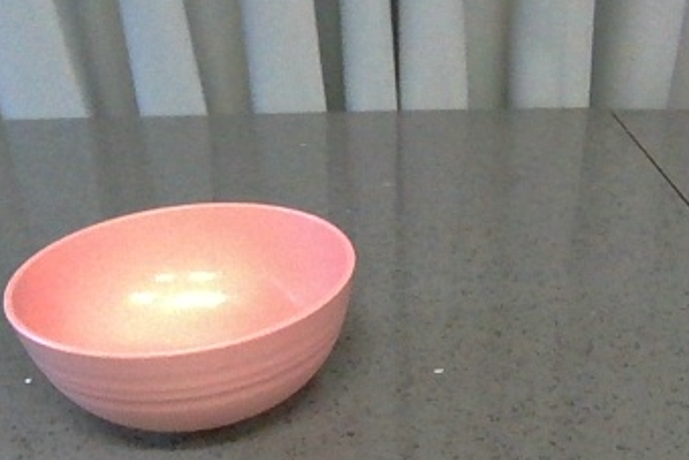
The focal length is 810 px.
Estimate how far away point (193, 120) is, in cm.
69.7
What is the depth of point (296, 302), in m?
0.377
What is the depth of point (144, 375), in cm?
27.3
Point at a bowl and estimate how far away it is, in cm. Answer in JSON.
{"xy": [185, 319], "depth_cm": 38.4}
